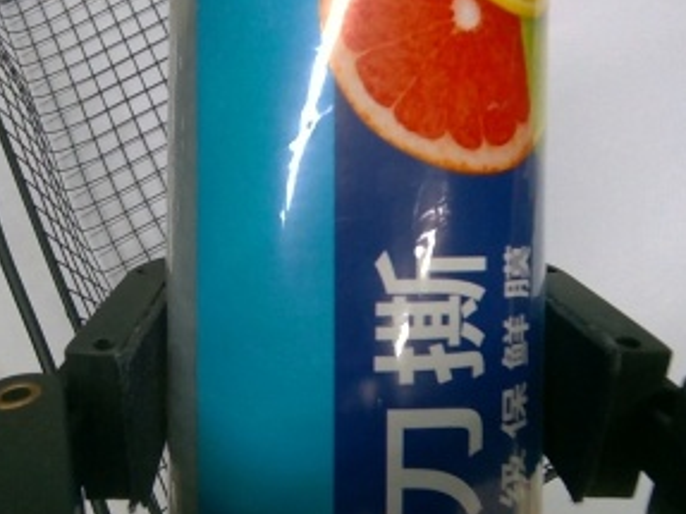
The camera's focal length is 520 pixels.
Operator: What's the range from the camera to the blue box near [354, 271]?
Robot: 63 millimeters
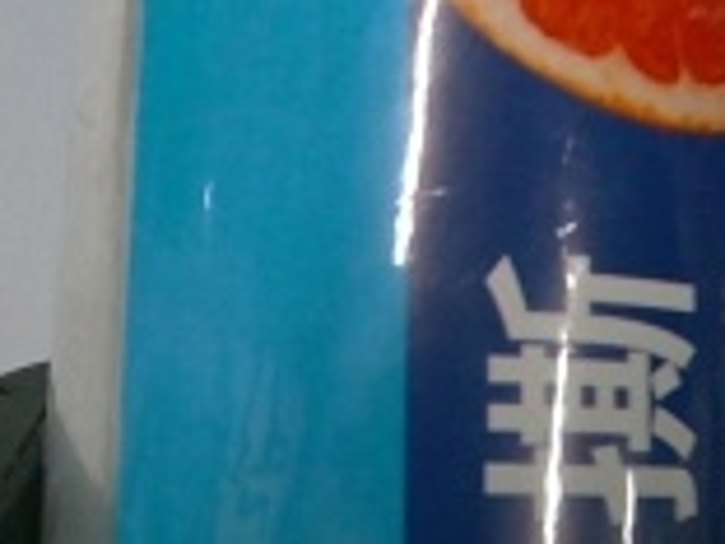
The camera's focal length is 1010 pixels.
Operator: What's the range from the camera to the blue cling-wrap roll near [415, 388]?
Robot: 62 millimeters
